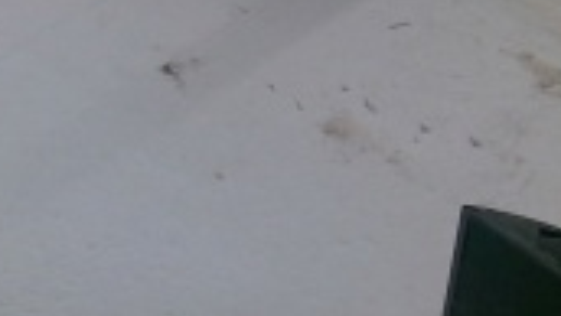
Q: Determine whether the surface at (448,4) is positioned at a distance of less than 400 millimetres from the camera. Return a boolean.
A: True
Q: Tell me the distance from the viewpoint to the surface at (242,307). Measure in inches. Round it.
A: It's roughly 6 inches from the lens.
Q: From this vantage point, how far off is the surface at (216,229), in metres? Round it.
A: The surface at (216,229) sits about 0.18 metres away.
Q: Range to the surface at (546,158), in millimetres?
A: I'd say 220 millimetres.
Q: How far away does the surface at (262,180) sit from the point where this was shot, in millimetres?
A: It's roughly 191 millimetres from the lens.
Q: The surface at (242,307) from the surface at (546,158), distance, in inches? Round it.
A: Best guess: 4 inches.
